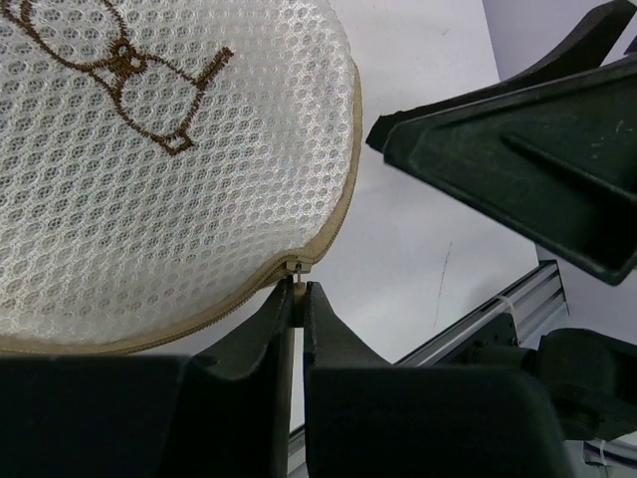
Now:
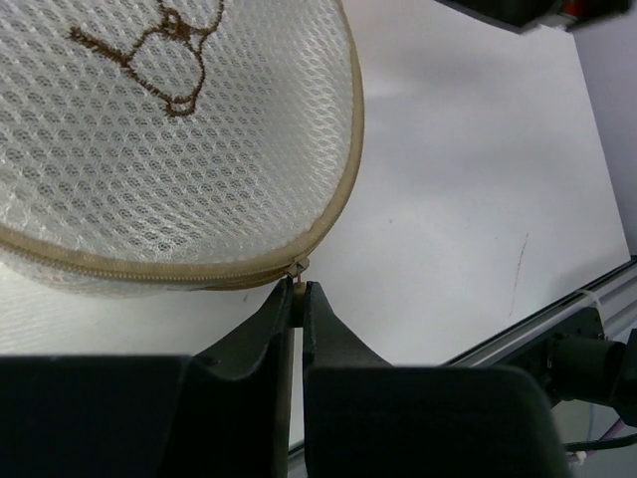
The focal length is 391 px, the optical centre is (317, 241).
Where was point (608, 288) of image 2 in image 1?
[520, 293]
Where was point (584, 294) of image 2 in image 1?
[500, 300]
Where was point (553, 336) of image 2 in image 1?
[473, 343]
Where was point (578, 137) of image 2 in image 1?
hidden
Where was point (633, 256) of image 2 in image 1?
[541, 261]
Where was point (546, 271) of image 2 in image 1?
[468, 279]
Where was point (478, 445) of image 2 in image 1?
on the gripper
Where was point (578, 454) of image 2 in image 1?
hidden
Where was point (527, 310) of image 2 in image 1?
[449, 318]
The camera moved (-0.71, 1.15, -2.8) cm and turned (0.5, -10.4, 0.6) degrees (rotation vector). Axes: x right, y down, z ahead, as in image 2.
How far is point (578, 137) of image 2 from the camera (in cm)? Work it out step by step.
Match in image 1: hidden, so can't triangulate
Estimated depth ≈ 51.4 cm
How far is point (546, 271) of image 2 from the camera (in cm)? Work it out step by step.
Match in image 1: (468, 279)
Lens distortion: small
With the camera's turn undone = (468, 279) rotated by (-0.5, 10.4, -0.6) degrees = (557, 284)
Parallax in y = 284 - 271 = 13 px
Pixels from centre = 284 - 241 = 43 px
Depth = (focal length × move down - pixels from centre × move ahead) / parallax = (391 × 1.15 - 43 × (-2.8)) / 13 = (449.65 - (-120.4)) / 13 = 570.05 / 13 = 43.8 cm
